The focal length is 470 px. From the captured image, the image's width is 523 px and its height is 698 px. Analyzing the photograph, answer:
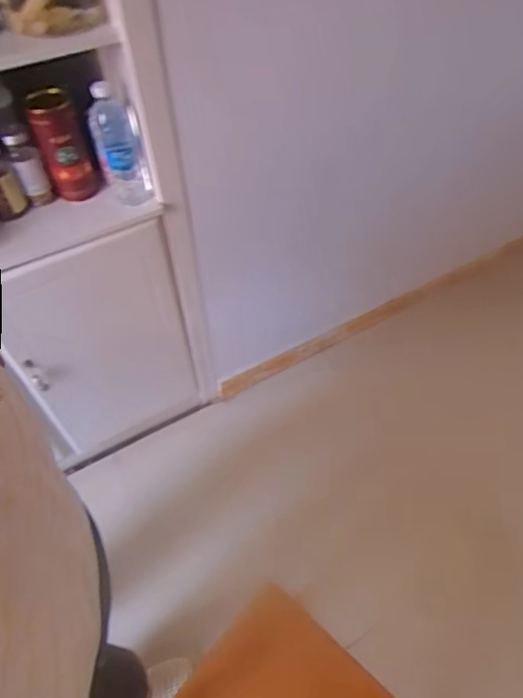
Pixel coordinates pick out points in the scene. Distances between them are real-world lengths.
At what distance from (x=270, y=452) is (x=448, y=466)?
53.1 cm

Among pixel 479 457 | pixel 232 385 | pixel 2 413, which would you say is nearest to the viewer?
pixel 2 413

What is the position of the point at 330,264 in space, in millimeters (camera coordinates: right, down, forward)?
(206, -252, 1412)

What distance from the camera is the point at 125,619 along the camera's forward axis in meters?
1.18

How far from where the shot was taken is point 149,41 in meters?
0.80

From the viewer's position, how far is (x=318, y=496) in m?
1.41

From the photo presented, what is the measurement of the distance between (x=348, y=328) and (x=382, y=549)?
0.70 m

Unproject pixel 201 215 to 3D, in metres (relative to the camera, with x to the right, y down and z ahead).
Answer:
(-0.161, -0.360, 1.275)

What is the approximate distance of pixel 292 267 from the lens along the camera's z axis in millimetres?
1397

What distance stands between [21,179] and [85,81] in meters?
0.22

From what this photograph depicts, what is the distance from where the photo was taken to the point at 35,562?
12.27 inches

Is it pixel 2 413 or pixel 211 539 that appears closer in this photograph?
pixel 2 413

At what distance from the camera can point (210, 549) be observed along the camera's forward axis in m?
1.34

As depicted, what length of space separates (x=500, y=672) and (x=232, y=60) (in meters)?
1.36

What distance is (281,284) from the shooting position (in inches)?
55.95

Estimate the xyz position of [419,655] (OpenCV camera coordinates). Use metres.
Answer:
(0.364, 0.705, 1.088)

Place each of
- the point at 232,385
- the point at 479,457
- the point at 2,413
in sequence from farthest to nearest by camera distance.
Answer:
the point at 232,385 > the point at 479,457 > the point at 2,413

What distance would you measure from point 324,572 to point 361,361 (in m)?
0.68

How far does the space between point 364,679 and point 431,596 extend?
0.54m

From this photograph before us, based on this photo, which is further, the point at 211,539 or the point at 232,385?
the point at 232,385

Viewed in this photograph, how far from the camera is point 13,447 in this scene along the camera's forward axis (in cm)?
32.1

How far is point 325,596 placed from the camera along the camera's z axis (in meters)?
1.23

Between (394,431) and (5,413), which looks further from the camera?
(394,431)
